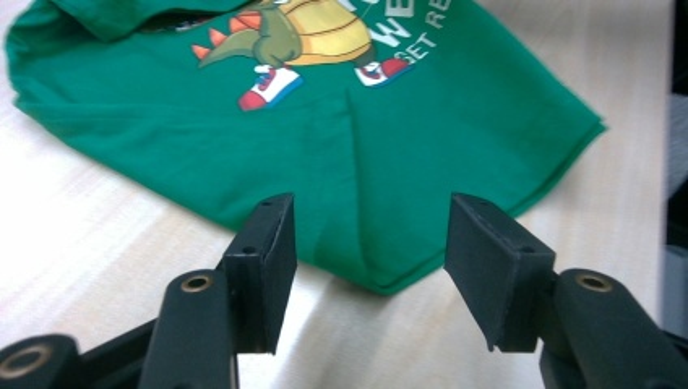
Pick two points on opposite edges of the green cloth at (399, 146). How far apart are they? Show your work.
True size: about 24.8 cm
Endpoints: (72, 146), (584, 146)
Size in the image = 584 - 72 = 512 px
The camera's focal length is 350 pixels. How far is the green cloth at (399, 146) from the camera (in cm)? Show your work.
Depth = focal length * true size / size in the image = 350 * 24.8 / 512 = 17.0 cm
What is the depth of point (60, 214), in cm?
15.1
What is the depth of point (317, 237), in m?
0.145
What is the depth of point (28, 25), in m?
0.203
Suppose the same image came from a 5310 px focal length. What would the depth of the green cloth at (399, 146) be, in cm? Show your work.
Depth = focal length * true size / size in the image = 5310 * 24.8 / 512 = 257.2 cm
